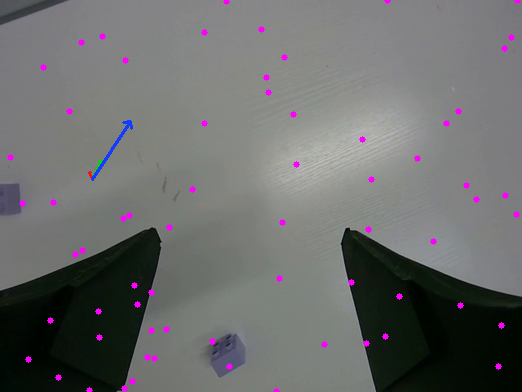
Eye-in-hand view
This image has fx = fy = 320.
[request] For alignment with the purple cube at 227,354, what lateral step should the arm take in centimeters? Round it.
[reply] For the purple cube at 227,354: 3 cm left.
